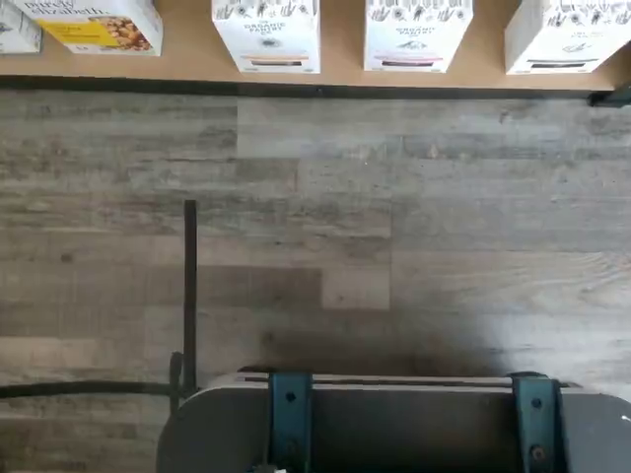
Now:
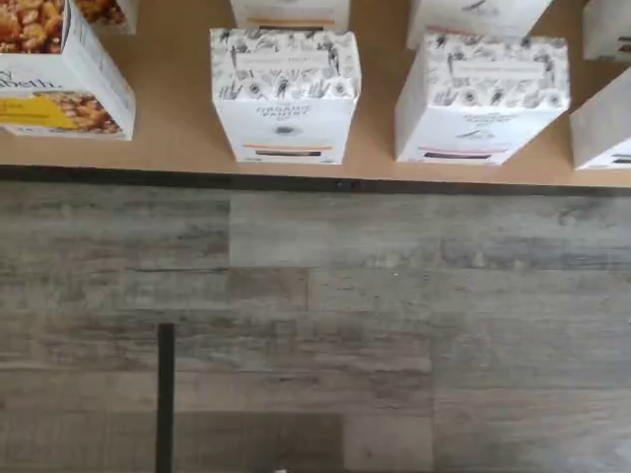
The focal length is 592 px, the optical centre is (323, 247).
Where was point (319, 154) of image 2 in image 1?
[300, 63]
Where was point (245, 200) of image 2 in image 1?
[249, 105]
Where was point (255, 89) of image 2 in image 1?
[242, 10]
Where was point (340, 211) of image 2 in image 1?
[323, 114]
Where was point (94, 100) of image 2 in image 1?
[131, 23]
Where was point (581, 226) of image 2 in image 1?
[516, 123]
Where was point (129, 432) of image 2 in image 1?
[165, 278]
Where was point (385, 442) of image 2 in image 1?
[354, 289]
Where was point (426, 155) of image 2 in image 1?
[383, 63]
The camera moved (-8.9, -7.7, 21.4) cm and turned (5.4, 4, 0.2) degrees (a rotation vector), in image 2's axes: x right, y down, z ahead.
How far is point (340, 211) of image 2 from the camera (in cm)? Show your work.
In image 1: (323, 114)
Lens distortion: small
Corrected for the turn = (323, 114) rotated by (-5.4, -4, -0.2) degrees = (282, 171)
Disparity in x = 282 − 340 = -58 px
Pixels from centre = 282 − 323 = -41 px
Depth = (focal length × move right − pixels from centre × move ahead) / disparity = (592 × (-8.9) − (-41) × 21.4) / (-58) = (-5268.8 − (-877.4)) / (-58) = -4391.4 / (-58) = 75.7 cm
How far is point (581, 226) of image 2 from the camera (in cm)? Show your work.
In image 1: (516, 123)
Lens distortion: small
Corrected for the turn = (516, 123) rotated by (-5.4, -4, -0.2) degrees = (468, 182)
Disparity in x = 468 − 581 = -113 px
Pixels from centre = 468 − 323 = 145 px
Depth = (focal length × move right − pixels from centre × move ahead) / disparity = (592 × (-8.9) − 145 × 21.4) / (-113) = (-5268.8 − 3103) / (-113) = -8371.8 / (-113) = 74.1 cm
